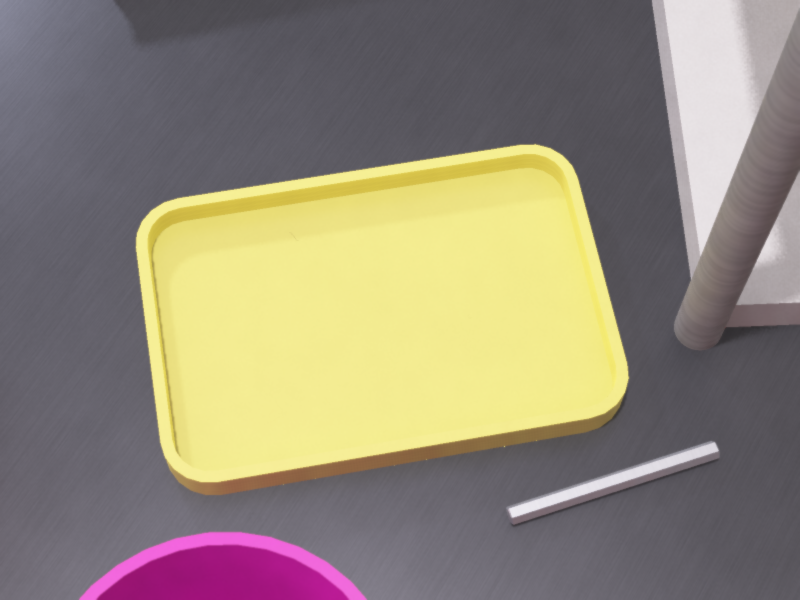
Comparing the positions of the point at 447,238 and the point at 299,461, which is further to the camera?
the point at 447,238

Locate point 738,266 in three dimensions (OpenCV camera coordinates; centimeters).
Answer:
(9.2, -0.9, 42.5)

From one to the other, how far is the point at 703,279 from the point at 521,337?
0.204ft

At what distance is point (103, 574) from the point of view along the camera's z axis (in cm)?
44.6

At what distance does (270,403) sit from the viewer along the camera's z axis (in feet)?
1.526

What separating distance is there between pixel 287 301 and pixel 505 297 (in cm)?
6.7

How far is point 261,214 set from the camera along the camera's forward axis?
492 mm

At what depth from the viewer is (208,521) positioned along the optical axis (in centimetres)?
45.3

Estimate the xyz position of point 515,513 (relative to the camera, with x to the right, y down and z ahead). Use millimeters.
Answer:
(33, 61, 449)

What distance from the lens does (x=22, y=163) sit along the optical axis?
503mm

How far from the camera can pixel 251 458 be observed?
0.458 metres

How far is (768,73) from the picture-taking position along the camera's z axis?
19.71 inches

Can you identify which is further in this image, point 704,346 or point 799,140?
point 704,346

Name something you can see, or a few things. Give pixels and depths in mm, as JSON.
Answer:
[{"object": "tray", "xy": [376, 319], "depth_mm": 477}]

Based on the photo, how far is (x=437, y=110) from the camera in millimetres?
513

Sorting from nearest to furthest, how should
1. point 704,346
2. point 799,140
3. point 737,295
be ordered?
point 799,140 < point 737,295 < point 704,346

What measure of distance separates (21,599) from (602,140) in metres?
0.230

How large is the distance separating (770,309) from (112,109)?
0.220 meters
